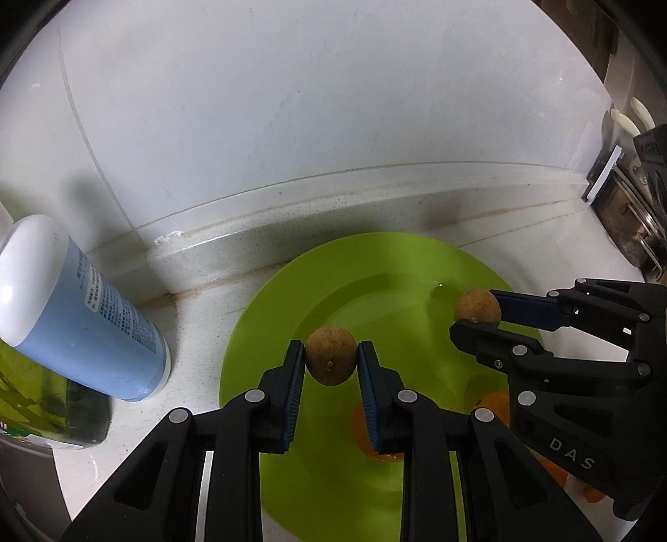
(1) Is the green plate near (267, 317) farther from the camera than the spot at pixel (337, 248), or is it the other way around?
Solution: Probably the spot at pixel (337, 248).
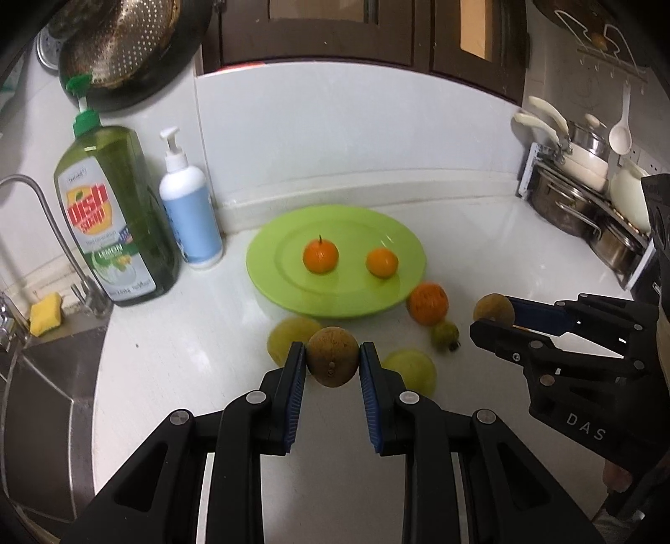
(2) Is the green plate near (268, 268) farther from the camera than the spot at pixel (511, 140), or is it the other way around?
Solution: Probably the spot at pixel (511, 140).
